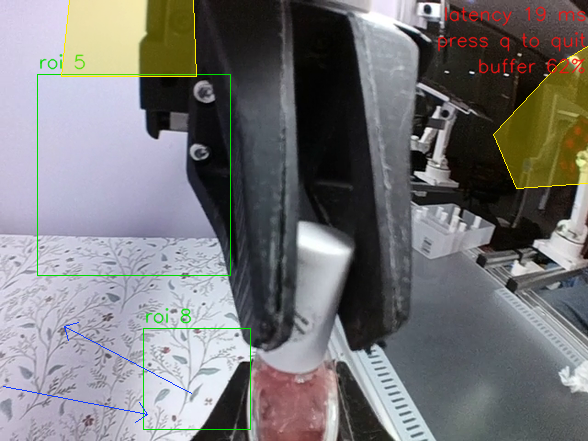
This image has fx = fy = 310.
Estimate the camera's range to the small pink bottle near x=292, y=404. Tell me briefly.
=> 2.5 in or so.
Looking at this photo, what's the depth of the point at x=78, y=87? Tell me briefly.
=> Maybe 20.6 in.
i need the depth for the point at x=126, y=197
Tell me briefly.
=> Close to 25.1 in.
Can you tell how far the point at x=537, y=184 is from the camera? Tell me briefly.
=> Approximately 46.8 in.
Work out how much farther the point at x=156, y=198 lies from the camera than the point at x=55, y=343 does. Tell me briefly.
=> About 13.1 in further away.
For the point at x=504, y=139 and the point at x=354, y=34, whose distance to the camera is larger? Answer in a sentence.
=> I think the point at x=504, y=139.
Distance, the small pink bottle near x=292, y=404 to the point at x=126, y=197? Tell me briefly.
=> 27.1 in
